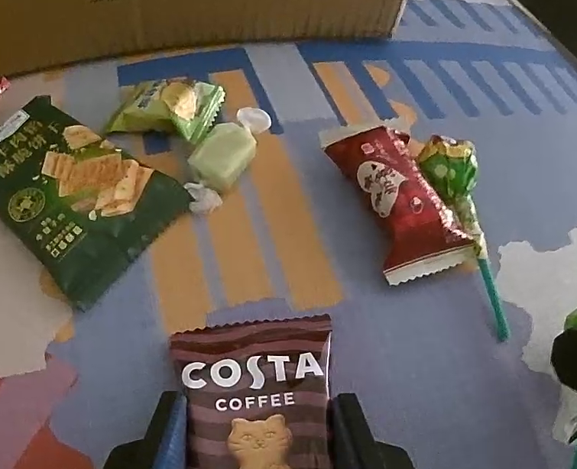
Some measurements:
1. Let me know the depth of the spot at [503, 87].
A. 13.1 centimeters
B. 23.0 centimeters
B
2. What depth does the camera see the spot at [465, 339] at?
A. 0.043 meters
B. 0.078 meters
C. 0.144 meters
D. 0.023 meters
C
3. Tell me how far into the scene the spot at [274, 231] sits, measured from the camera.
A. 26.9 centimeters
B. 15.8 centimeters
B
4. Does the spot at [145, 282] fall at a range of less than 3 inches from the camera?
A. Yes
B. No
B
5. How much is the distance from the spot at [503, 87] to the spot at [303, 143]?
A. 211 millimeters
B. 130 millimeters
B
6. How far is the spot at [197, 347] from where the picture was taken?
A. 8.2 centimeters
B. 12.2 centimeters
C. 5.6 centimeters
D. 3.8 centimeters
B
